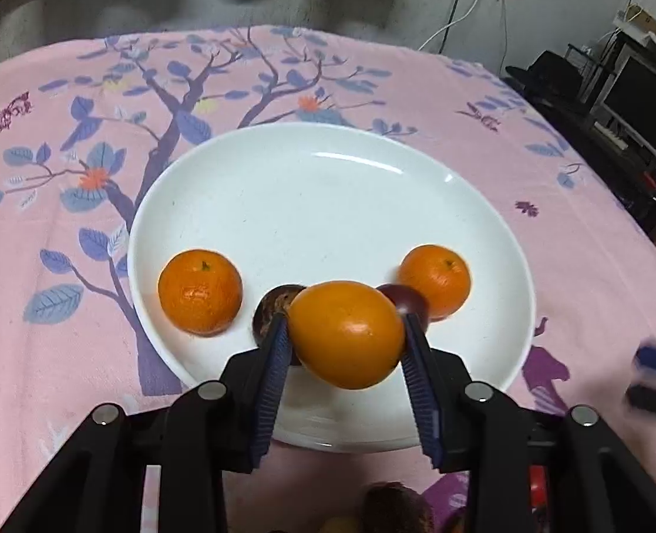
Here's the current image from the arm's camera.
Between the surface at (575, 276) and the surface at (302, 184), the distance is 26.4 centimetres.
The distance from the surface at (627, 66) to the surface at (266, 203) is 159.6 centimetres.
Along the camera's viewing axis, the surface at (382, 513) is 12.7 centimetres out.
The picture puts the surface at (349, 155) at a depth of 29.7 centimetres.
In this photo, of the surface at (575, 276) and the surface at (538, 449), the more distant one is the surface at (575, 276).
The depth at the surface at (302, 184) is 27.5 centimetres.
